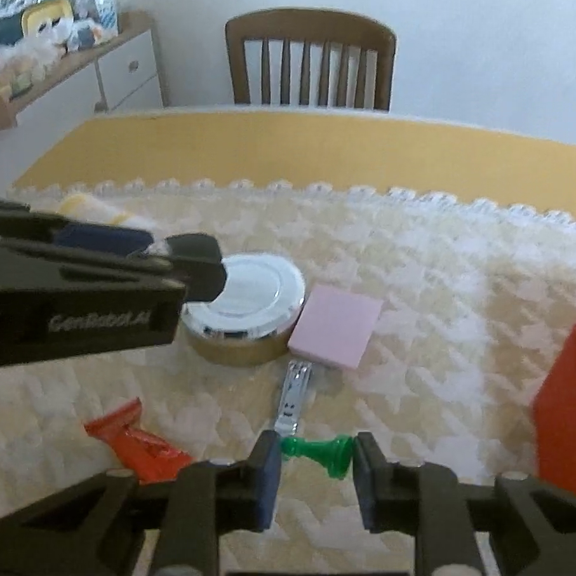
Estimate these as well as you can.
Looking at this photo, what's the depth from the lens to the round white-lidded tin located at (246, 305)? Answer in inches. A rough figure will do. Its depth is about 10 inches.
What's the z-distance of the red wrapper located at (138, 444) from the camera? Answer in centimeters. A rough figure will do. It's roughly 21 centimeters from the lens.
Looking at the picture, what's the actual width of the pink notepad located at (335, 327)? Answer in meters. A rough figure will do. The pink notepad located at (335, 327): about 0.04 meters.
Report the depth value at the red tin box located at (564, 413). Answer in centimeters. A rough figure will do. I'd say 20 centimeters.
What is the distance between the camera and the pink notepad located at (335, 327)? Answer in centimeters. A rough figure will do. Its depth is about 26 centimeters.
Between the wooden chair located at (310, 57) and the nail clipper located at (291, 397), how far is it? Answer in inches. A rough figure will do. Roughly 41 inches in a straight line.
